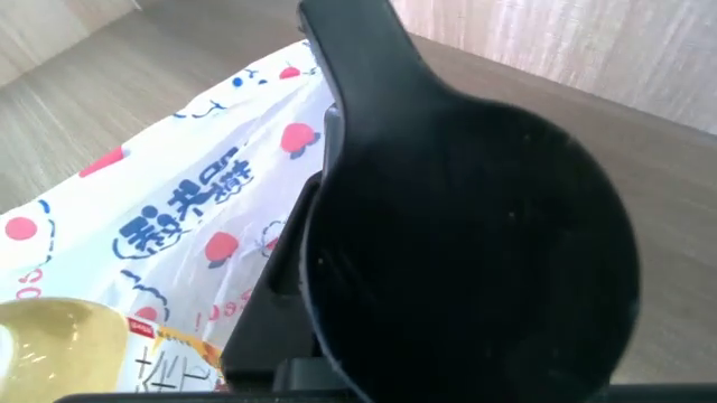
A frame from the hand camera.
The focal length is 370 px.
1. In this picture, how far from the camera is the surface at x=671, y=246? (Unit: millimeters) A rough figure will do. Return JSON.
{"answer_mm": 275}
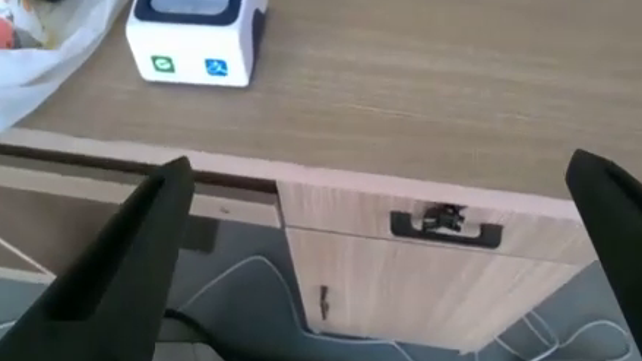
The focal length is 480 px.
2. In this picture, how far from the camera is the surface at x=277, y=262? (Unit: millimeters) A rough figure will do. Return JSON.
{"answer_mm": 1088}
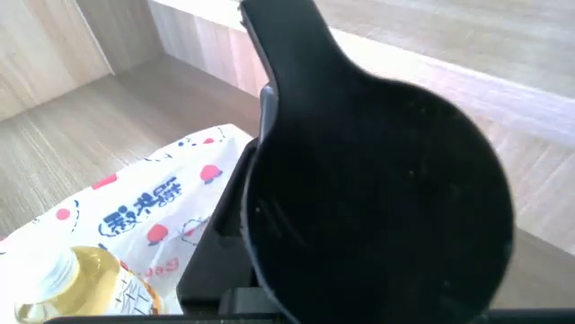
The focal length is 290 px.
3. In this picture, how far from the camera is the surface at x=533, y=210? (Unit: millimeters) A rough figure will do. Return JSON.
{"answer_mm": 334}
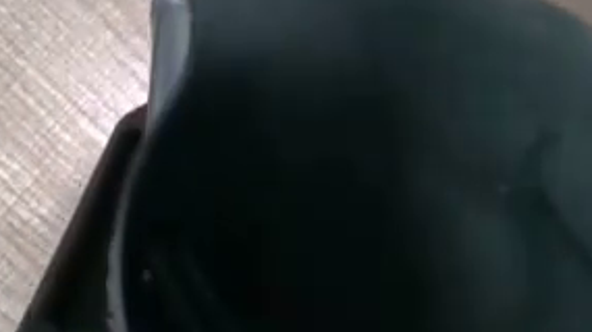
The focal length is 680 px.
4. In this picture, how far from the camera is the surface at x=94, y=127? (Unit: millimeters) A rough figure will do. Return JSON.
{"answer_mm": 202}
